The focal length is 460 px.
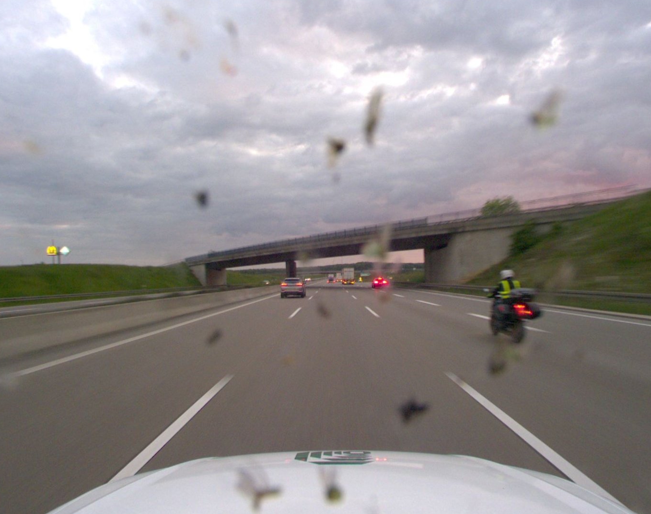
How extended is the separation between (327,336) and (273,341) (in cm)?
158

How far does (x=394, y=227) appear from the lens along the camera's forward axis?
59.1 metres

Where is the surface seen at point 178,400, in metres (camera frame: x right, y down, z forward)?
(-1.82, 1.75, 5.68)

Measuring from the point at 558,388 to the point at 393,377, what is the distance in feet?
7.16

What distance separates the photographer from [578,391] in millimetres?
5857

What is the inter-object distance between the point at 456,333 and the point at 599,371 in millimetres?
5177

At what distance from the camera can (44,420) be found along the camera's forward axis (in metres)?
4.96

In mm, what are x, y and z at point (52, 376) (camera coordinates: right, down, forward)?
(-4305, 1868, 7279)

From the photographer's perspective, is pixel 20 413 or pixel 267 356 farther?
pixel 267 356

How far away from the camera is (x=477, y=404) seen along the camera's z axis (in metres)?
5.36

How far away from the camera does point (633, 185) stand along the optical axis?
1511 inches

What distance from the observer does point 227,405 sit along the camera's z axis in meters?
5.55

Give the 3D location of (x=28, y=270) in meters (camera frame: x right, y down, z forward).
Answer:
(-33.35, 1.53, 52.16)

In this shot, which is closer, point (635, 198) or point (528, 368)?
point (528, 368)

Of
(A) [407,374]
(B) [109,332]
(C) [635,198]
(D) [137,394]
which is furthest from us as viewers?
(C) [635,198]

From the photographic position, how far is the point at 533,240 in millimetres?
42017

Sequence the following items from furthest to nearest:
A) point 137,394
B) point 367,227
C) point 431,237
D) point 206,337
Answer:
point 367,227 → point 431,237 → point 206,337 → point 137,394

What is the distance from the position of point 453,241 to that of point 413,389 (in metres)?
49.9

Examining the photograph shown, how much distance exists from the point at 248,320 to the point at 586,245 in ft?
86.2

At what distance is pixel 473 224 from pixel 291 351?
4381 cm

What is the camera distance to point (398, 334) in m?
11.8

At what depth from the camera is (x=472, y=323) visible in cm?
1436

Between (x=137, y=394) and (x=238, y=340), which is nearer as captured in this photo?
(x=137, y=394)
